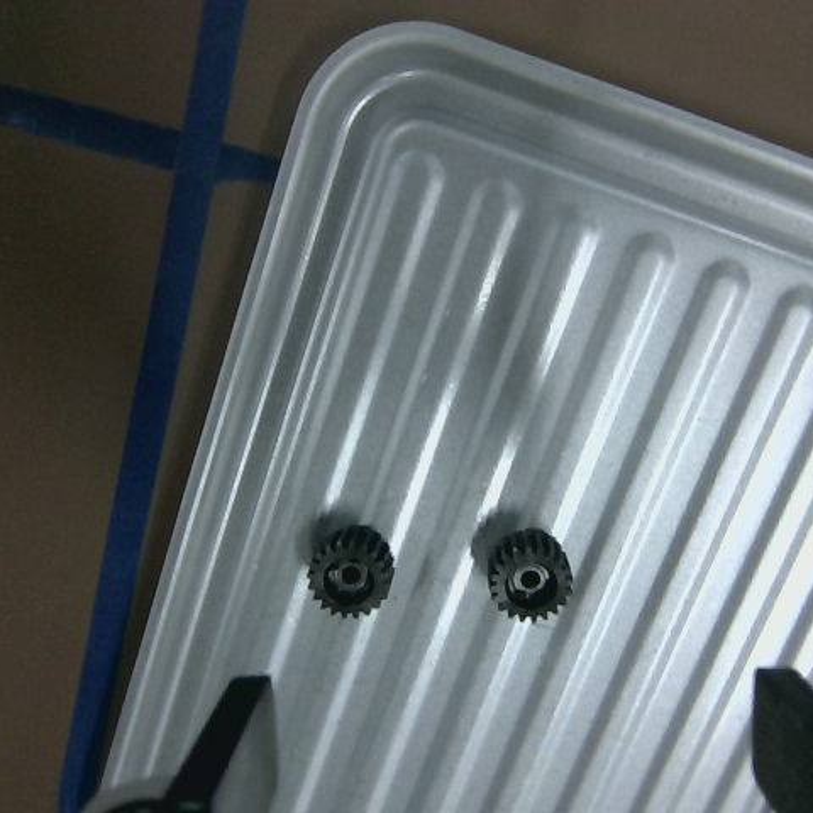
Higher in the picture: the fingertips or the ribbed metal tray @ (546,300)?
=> The ribbed metal tray @ (546,300).
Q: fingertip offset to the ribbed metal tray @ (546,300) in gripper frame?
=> Right by 1.2cm, up by 8.0cm, forward by 4.8cm.
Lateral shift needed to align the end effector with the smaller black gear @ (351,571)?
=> Left by 3.8cm.
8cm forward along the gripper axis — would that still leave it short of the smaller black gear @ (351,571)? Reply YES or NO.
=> NO.
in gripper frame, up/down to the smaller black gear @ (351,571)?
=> Up by 0.8cm.
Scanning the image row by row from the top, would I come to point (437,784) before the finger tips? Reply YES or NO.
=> NO.
